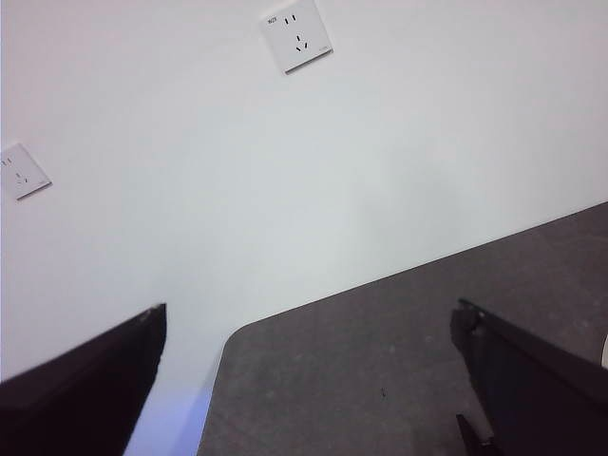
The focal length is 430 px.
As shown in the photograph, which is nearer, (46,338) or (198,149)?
(198,149)

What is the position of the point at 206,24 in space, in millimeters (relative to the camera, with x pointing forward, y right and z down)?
(732, -176, -345)

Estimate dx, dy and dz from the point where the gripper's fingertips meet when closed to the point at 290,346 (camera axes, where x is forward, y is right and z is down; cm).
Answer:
(74.0, -4.2, 21.1)

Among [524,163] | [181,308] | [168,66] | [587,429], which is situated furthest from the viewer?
[181,308]

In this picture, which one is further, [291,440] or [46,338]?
[46,338]

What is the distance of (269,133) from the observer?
813mm

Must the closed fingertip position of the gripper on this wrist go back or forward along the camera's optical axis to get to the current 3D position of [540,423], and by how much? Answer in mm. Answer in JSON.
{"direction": "back", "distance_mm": 40}

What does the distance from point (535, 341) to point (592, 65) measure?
833mm

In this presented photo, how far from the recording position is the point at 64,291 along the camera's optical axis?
0.972m

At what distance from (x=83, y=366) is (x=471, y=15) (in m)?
0.797

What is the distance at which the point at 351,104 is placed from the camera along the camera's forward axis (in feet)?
2.584

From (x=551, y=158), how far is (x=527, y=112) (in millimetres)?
106

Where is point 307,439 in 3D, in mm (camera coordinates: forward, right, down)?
(682, -6, 332)

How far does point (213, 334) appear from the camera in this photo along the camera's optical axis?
1.016 meters

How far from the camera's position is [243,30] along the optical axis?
735 mm

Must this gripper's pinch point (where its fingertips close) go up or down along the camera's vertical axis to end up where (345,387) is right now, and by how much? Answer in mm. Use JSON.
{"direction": "down", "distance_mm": 243}

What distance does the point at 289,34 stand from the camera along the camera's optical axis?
2.421ft

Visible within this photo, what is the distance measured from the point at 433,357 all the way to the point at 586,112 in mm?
519

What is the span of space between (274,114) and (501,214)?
0.493 meters

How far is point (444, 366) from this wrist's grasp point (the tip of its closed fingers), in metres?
0.629

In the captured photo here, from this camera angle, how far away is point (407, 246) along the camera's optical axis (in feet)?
2.984

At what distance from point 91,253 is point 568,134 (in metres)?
0.979

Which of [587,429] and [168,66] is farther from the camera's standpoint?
[168,66]

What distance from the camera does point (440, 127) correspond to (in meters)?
0.800

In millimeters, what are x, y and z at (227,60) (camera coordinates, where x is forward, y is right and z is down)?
(757, -146, -295)

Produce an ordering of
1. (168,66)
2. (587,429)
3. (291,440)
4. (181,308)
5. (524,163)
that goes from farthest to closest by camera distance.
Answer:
1. (181,308)
2. (524,163)
3. (168,66)
4. (291,440)
5. (587,429)

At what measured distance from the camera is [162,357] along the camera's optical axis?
41.23 inches
